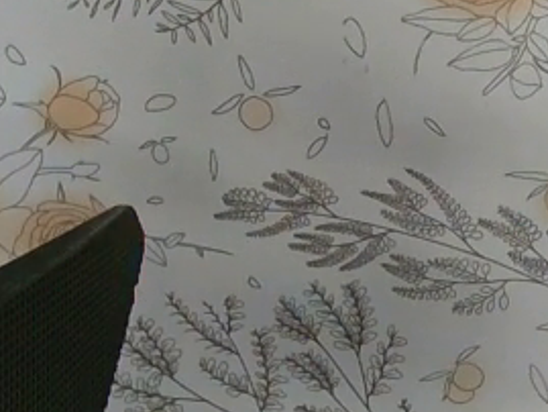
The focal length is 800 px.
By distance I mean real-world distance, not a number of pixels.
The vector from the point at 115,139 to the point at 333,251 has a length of 7 cm.
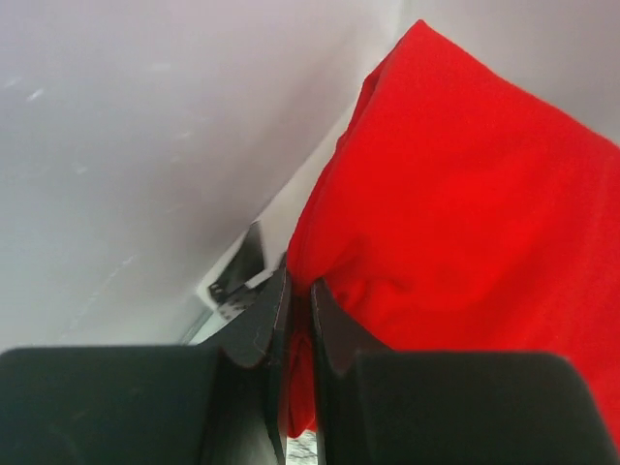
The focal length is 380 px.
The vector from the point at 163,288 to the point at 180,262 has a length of 2 cm.
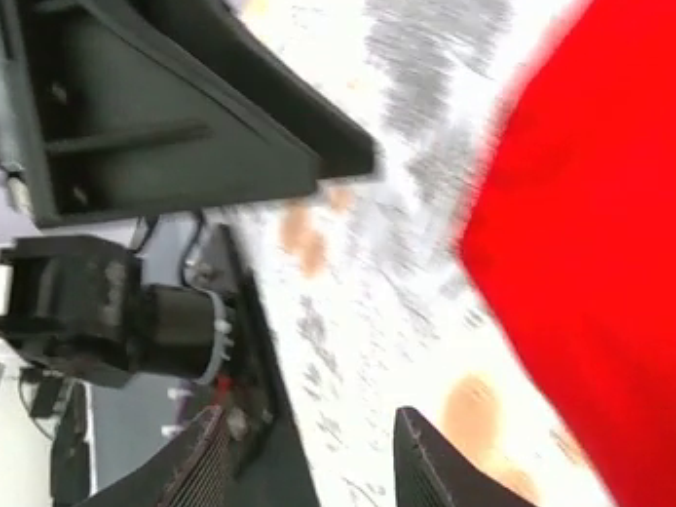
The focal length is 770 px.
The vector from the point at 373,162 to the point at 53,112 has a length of 10 cm.
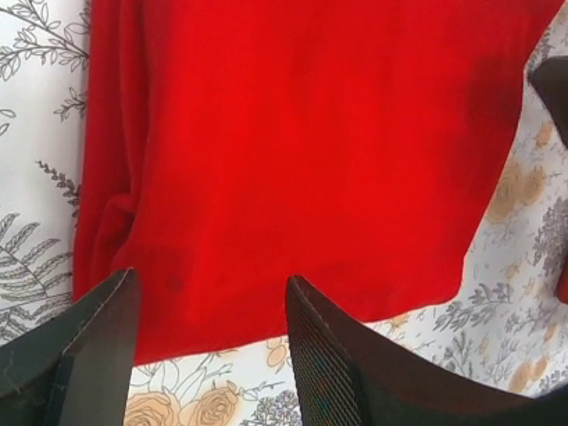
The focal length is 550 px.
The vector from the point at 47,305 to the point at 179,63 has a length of 10 cm.
